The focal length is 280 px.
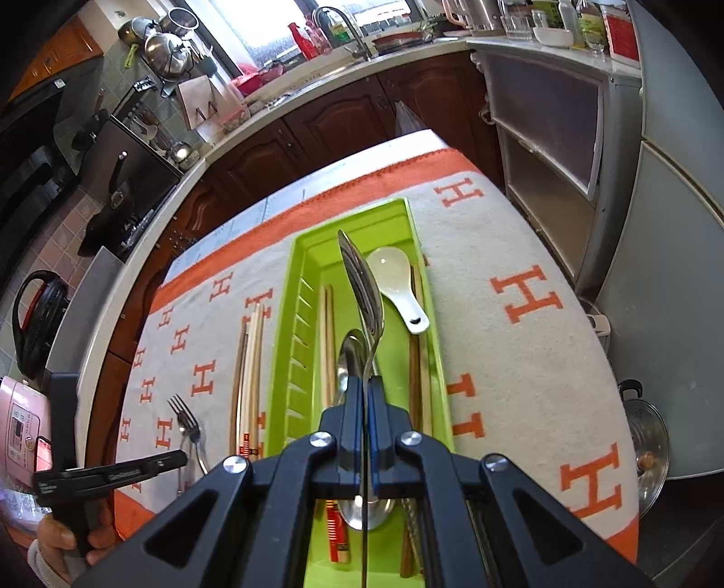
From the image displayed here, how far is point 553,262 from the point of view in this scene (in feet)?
0.63

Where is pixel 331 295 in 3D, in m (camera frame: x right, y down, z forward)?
(-0.031, -0.016, 0.265)

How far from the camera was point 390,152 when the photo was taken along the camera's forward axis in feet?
1.31

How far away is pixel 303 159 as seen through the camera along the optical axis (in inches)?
36.51

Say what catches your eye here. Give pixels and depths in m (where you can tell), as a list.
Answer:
- white ceramic spoon (398,282): 0.226 m
- large steel spoon (359,281): 0.140 m
- table stand dark wooden cabinets (335,121): 0.817 m
- pot (647,438)
- green tray (294,316): 0.229 m

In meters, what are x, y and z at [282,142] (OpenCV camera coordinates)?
(-0.298, -0.626, 0.856)

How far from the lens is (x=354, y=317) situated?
24.1 centimetres

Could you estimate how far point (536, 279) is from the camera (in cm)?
18.9

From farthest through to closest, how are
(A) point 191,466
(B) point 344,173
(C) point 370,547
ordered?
1. (B) point 344,173
2. (A) point 191,466
3. (C) point 370,547

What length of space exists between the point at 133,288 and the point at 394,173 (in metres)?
0.65

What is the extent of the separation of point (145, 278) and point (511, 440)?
0.79 m

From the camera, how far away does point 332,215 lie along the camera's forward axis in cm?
34.8

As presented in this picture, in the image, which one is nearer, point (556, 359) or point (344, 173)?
point (556, 359)

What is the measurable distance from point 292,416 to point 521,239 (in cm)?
24.1

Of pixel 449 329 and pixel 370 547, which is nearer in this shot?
pixel 370 547

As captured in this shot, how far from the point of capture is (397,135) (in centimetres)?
85.5

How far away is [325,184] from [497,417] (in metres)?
0.41

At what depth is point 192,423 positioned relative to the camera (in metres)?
0.26
